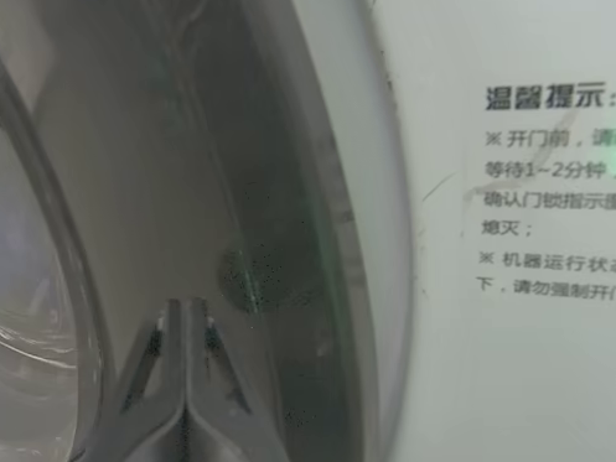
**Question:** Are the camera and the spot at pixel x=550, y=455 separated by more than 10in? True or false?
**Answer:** false

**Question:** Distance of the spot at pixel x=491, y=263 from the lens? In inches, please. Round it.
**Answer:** 5in.

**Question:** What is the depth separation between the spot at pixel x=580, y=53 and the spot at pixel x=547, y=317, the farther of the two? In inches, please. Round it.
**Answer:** 1in behind.

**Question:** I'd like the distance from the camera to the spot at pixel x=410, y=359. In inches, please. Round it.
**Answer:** The depth is 6in.

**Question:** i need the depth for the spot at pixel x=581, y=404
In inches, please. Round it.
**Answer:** Looks like 6in.

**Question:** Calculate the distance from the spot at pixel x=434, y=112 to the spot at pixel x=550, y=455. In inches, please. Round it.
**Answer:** Around 3in.

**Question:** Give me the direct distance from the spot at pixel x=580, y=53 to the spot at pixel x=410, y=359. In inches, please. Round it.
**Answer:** Roughly 3in.

